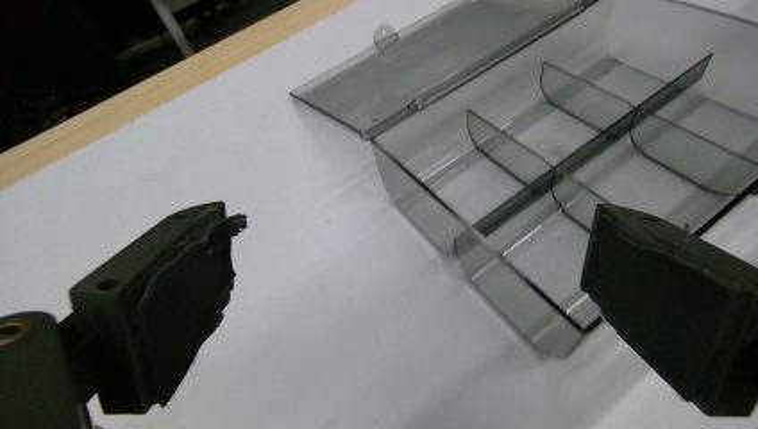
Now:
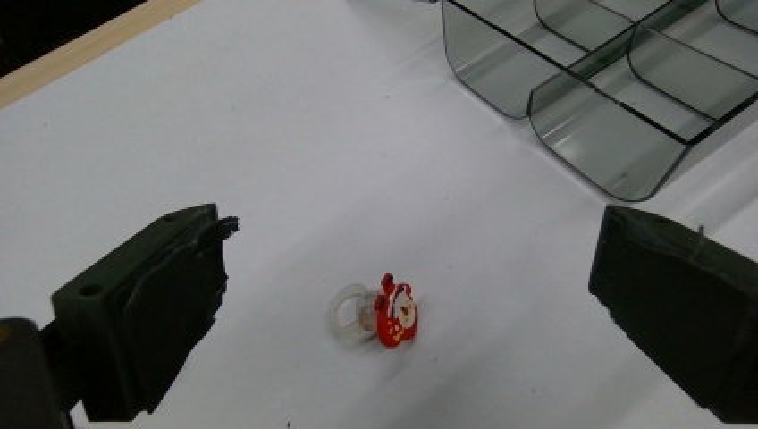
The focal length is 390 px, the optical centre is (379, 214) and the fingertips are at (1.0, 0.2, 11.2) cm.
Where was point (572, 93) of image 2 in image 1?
[485, 246]
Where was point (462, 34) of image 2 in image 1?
[391, 173]
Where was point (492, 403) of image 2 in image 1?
out of view
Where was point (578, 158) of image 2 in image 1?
[502, 303]
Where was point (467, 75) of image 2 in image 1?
[403, 204]
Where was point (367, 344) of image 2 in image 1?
out of view
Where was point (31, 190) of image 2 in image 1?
out of view
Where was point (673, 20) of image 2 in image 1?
[587, 158]
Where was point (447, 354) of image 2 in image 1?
out of view
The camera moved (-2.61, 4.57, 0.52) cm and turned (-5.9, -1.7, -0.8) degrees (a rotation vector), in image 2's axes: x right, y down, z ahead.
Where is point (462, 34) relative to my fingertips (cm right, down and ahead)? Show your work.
Same point in image 1: (391, 173)
Lens distortion: small
Without the rotation = (391, 173) rotated by (5.9, 1.7, 0.8) degrees = (404, 132)
Shift in y = 132 − 34 = 98 px
Pixels from centre = 132 − 214 = -82 px
Depth = (focal length × move down − pixels from centre × move ahead) / shift = (390 × 4.57 − (-82) × 0.52) / 98 = (1782.3 − (-42.64)) / 98 = 1824.94 / 98 = 18.6 cm
Right of the camera = (x − centre x) × depth / focal length = (462 − 379) × 18.6 / 390 = 4.0 cm
Down from the camera = (y − centre y) × depth / focal length = (34 − 214) × 18.6 / 390 = -8.6 cm
From the fingertips = (right, down, depth) − fingertips = (4.0, -8.6, 18.6) − (1.0, 0.2, 11.2) = (3.0, -8.8, 7.4) cm
Is that point where the fingertips would close? no
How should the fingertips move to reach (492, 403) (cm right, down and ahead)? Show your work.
Same point in image 1: out of view, so can't triangulate
Depth by eye ≈ 13.2 cm
Right of the camera = (x − centre x) × depth / focal length = (492 − 379) × 13.2 / 390 = 3.8 cm
Down from the camera = (y − centre y) × depth / focal length = (403 − 214) × 13.2 / 390 = 6.4 cm
From the fingertips = (right, down, depth) − fingertips = (3.8, 6.4, 13.2) − (1.0, 0.2, 11.2) = (2.8, 6.2, 2.0) cm
Is that point where the fingertips would close? no
